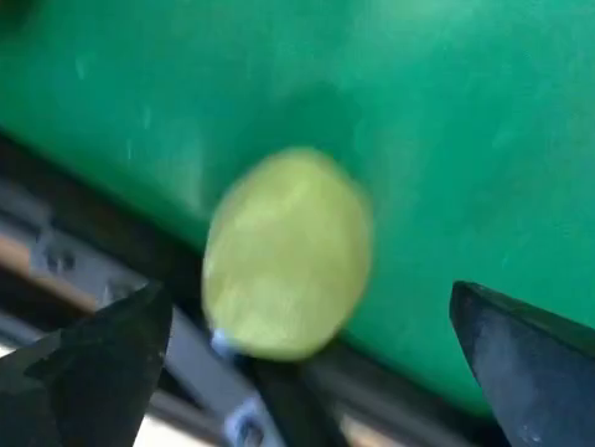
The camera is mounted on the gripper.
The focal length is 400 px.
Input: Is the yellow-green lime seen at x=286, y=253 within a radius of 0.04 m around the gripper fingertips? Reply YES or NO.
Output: YES.
